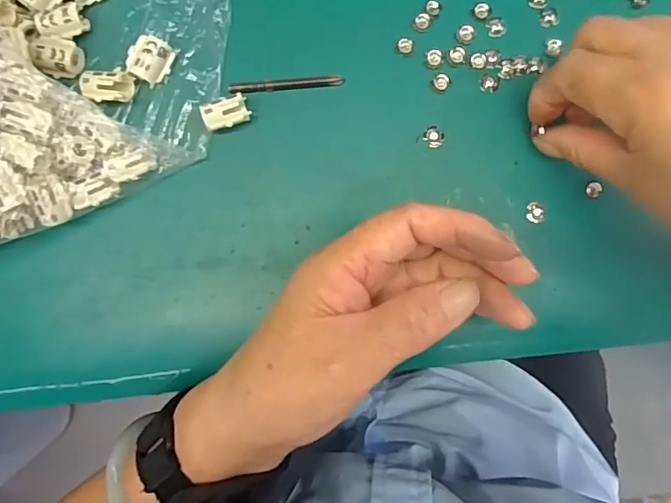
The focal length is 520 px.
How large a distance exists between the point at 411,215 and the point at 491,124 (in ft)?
0.307

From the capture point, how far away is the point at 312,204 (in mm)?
262

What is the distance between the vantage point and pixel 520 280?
0.699 feet

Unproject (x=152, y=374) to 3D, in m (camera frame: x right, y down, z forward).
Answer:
(-0.090, 0.060, 0.270)

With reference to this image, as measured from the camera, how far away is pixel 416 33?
0.259 meters

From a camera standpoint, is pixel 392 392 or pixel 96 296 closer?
pixel 96 296

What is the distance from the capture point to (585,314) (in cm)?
25.8

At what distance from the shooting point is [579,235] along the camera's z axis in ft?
0.850

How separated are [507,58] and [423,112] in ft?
0.171

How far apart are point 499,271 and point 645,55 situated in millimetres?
99

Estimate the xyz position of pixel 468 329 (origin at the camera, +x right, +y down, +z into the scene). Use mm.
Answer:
(64, 37, 256)

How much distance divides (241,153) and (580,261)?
0.585 feet

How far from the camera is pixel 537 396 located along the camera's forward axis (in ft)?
1.539

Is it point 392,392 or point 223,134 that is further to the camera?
point 392,392

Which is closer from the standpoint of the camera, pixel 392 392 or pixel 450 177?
pixel 450 177

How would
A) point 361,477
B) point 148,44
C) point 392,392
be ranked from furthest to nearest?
point 392,392 > point 361,477 > point 148,44

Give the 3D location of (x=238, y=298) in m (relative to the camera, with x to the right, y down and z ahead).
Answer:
(-0.048, 0.022, 0.263)

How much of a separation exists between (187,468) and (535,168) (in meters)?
0.211

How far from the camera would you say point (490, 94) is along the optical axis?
26.0 centimetres

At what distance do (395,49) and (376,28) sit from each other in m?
0.015

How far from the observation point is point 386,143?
0.860 ft

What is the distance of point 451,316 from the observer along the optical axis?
0.663ft

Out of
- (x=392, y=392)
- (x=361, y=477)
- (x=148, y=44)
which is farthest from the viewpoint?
(x=392, y=392)
